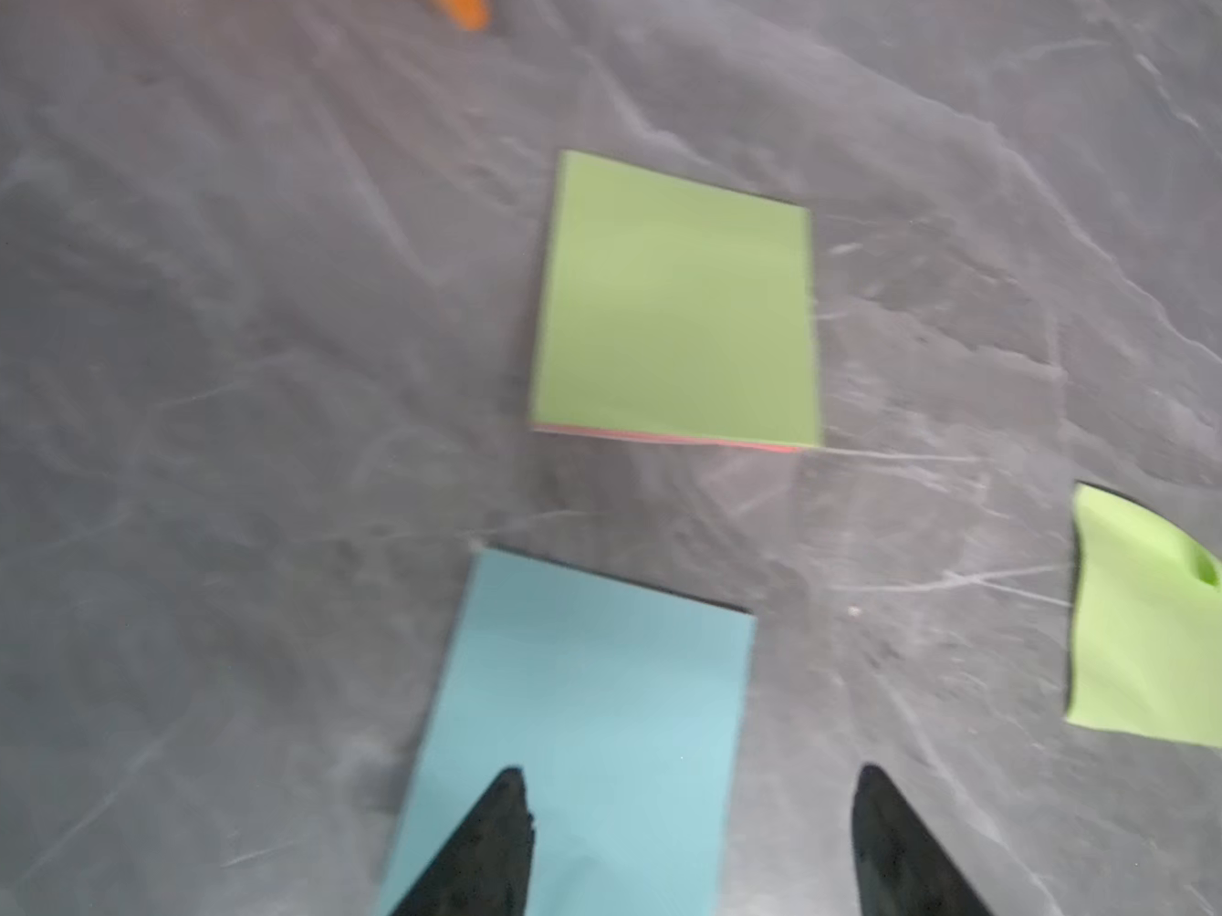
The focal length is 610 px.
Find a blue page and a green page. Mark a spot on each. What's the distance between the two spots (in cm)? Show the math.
Blue page: pixel (594, 672), depth ≈ 15.6 cm
Green page: pixel (679, 323), depth ≈ 17.1 cm
Offset in the image plane ≈ 8.9 cm
Depth offset = 17.1 − 15.6 = 1.5 cm
Straight-line distance = √(offset in the image plane² + depth offset²) = √(8.9² + 1.5²) = 9.0 cm
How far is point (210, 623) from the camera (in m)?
0.135
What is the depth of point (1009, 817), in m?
0.187
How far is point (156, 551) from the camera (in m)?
0.134
